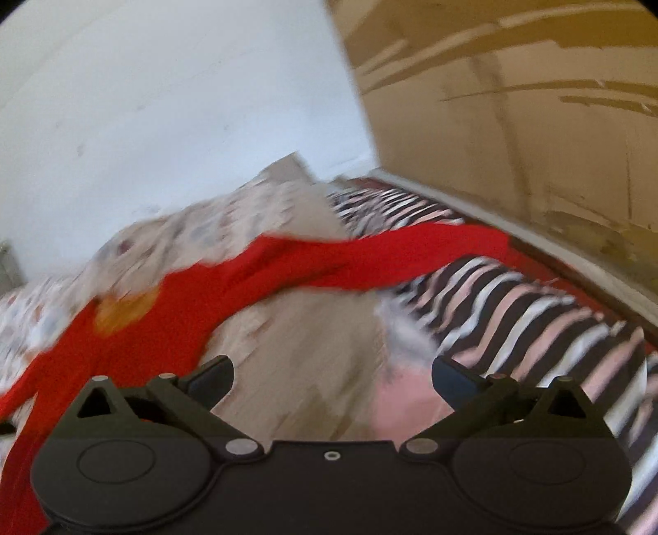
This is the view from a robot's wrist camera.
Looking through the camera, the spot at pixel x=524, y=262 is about 0.41m away.
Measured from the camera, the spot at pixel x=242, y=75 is 1.10m away.
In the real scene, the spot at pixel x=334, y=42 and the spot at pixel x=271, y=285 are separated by 1.32m, point to point.
